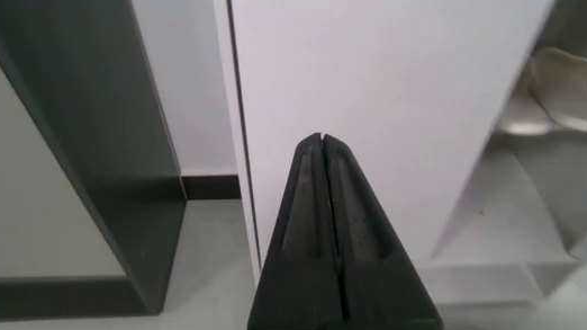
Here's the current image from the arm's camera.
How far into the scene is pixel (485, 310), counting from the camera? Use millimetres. 712 mm
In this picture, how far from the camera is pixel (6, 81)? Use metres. 0.341 m
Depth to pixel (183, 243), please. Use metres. 0.804 m
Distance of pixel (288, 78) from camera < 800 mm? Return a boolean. true
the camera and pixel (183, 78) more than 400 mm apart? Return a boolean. true
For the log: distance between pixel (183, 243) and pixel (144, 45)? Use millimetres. 415 mm
